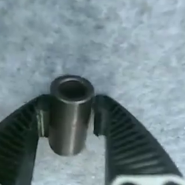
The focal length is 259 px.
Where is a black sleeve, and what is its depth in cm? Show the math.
Pixel: (69, 115)
Endpoints: (48, 114), (90, 117)
Apparent span = √((90 - 48)² + (117 - 114)²) = 42 px
True span ≈ 1.8 cm
Depth = focal length × true span / apparent span = 259 × 1.8 / 42 = 11.1 cm
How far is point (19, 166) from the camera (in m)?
0.08
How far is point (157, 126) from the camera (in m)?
0.13
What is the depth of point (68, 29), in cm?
9.8
